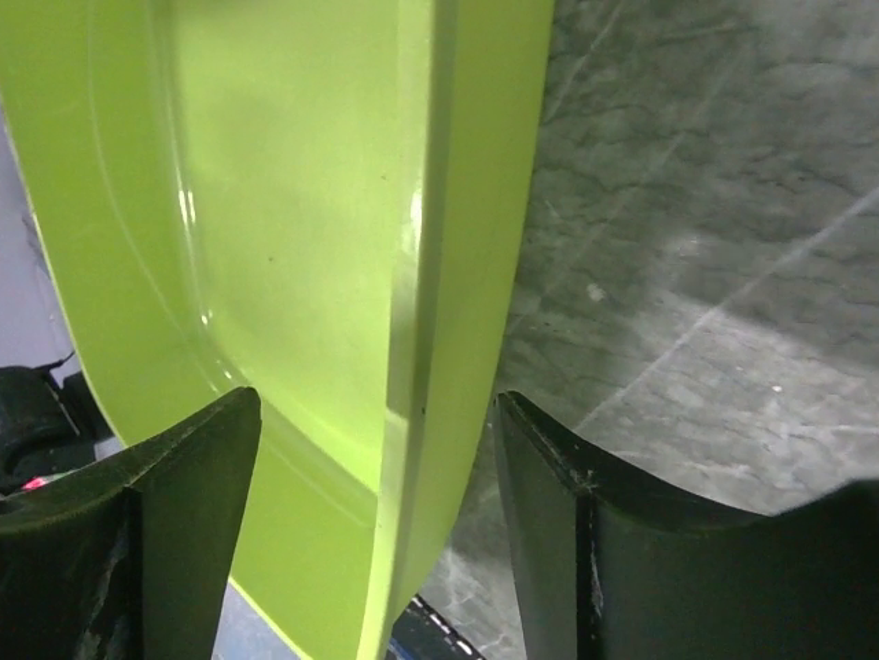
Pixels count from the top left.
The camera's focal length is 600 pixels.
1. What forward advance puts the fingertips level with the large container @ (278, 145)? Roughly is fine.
16cm
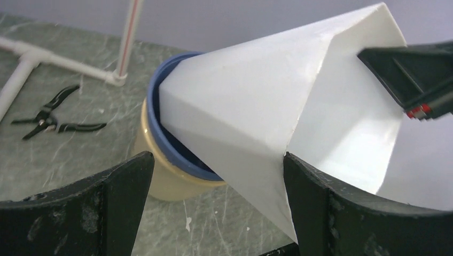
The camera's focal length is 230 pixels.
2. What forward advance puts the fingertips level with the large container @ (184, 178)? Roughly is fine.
9cm
